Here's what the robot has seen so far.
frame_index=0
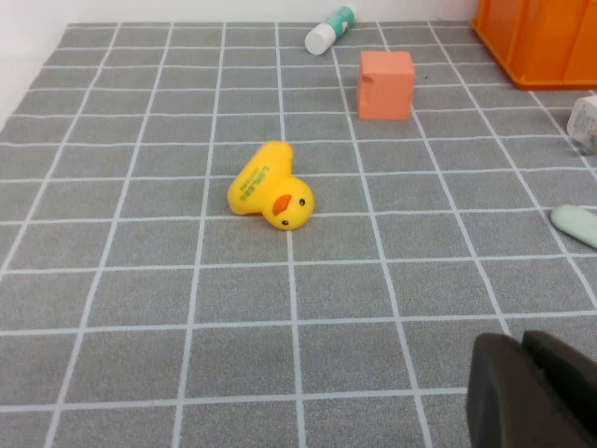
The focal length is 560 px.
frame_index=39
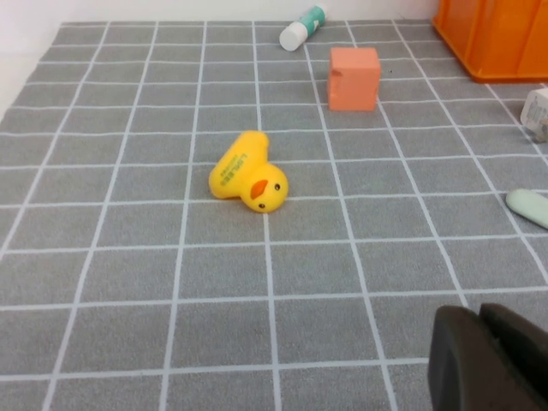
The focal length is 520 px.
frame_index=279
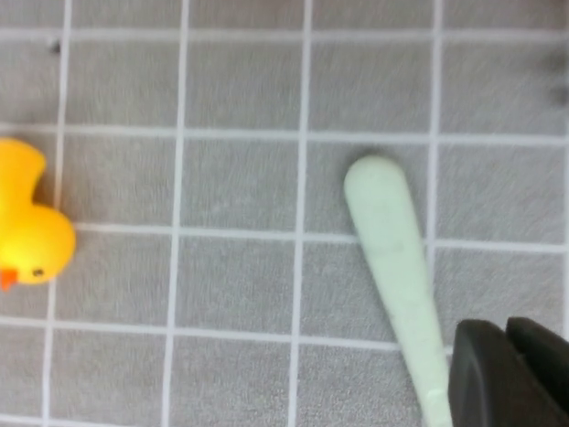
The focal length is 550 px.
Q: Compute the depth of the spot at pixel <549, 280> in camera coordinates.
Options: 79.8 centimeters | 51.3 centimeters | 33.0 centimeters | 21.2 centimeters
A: 21.2 centimeters
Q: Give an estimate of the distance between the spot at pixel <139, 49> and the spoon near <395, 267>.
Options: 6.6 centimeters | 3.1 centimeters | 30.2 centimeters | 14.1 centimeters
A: 14.1 centimeters
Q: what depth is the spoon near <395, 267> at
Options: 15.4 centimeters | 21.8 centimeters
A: 21.8 centimeters
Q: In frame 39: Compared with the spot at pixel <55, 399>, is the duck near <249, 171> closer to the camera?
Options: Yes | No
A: No
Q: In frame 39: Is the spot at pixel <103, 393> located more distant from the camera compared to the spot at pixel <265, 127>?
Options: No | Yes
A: No
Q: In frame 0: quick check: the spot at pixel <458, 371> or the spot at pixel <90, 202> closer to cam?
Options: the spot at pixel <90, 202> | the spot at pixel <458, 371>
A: the spot at pixel <458, 371>
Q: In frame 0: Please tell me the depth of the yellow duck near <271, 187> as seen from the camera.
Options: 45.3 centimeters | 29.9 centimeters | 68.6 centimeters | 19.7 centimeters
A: 29.9 centimeters
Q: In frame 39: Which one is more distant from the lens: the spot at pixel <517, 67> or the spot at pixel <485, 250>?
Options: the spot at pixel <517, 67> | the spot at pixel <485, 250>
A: the spot at pixel <517, 67>
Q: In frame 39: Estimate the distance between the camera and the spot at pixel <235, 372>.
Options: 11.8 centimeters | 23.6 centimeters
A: 23.6 centimeters
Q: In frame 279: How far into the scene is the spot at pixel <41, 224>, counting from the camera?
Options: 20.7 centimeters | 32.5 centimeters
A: 20.7 centimeters
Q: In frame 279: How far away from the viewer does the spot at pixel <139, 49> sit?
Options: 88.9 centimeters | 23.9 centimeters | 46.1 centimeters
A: 23.9 centimeters
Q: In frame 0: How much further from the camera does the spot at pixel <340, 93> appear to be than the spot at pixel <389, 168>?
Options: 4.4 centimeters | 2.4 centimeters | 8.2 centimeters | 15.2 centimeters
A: 8.2 centimeters
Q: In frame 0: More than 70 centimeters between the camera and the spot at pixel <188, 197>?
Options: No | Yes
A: No
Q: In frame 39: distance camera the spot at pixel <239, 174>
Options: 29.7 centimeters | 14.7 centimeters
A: 29.7 centimeters
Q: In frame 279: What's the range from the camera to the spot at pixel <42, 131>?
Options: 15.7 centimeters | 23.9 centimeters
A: 23.9 centimeters
